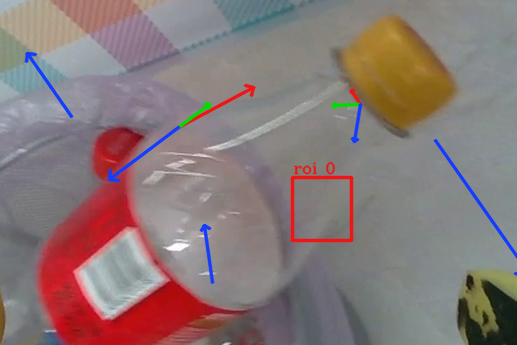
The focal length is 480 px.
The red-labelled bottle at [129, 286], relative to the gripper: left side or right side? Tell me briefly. I'm going with left.
